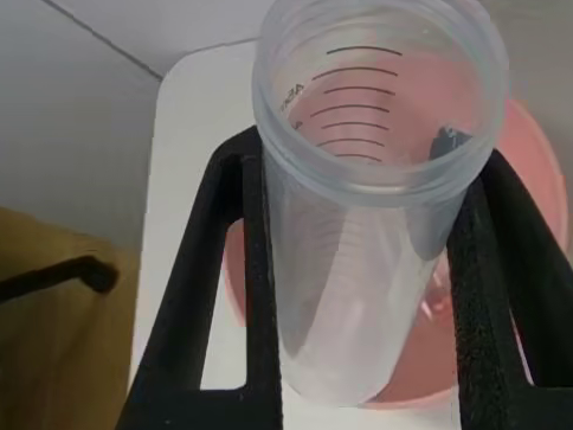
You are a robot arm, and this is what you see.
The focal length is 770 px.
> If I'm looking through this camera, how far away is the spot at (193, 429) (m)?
0.077 m
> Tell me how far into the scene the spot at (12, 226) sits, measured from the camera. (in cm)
156.2 cm
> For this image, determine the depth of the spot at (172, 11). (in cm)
42.7 cm
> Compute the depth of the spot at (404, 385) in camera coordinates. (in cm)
33.0 cm
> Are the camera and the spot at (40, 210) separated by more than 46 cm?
yes
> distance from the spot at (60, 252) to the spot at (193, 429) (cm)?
147.6 cm
